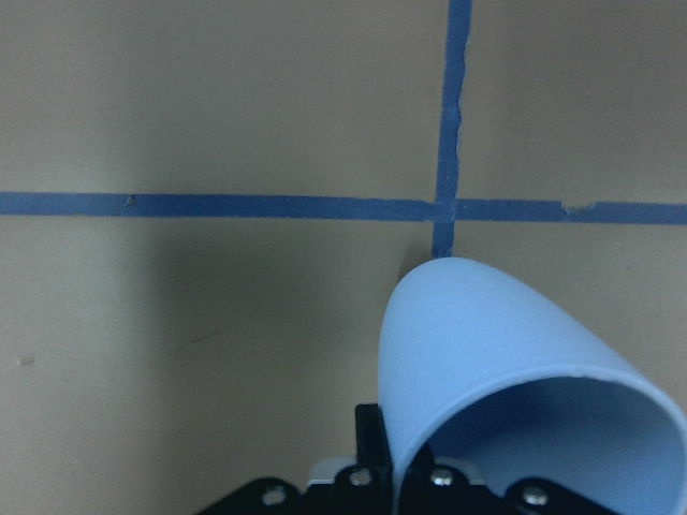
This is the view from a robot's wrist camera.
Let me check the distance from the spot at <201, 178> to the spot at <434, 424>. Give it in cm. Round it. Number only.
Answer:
15
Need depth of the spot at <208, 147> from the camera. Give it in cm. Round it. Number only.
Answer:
21
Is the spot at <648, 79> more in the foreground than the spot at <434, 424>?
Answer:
no
